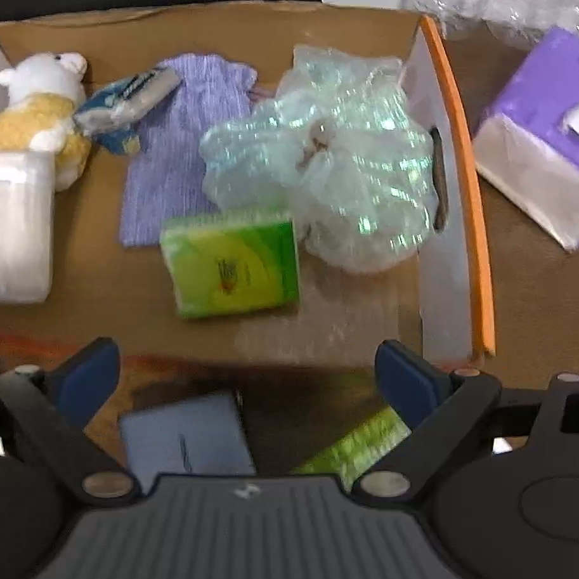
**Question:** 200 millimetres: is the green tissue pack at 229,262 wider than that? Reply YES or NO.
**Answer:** NO

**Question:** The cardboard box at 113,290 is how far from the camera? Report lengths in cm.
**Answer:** 26.9 centimetres

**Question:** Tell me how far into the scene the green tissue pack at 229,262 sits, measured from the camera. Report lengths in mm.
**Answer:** 235 millimetres

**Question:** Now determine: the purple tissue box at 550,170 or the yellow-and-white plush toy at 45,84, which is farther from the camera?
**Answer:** the yellow-and-white plush toy

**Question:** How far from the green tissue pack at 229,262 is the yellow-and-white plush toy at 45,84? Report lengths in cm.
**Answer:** 18.6 centimetres

